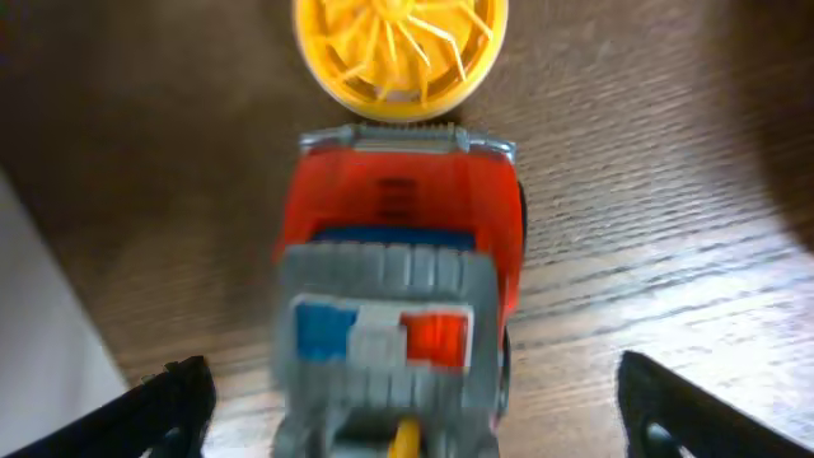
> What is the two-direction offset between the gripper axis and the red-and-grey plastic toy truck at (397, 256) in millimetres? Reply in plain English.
Needs 1 mm left and 37 mm up to point at the red-and-grey plastic toy truck at (397, 256).
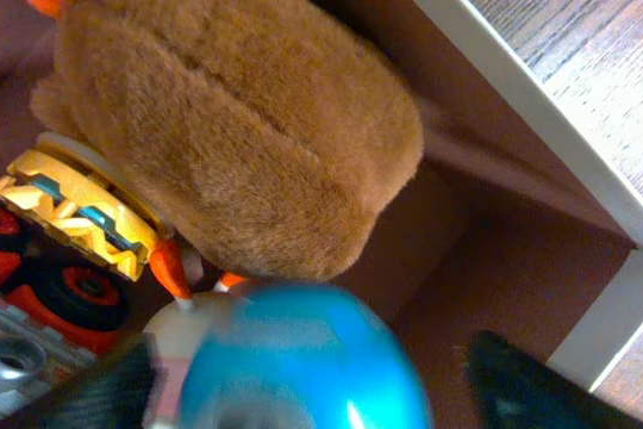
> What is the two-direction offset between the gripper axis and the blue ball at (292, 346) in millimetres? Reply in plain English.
Needs 4 mm left and 12 mm up to point at the blue ball at (292, 346).
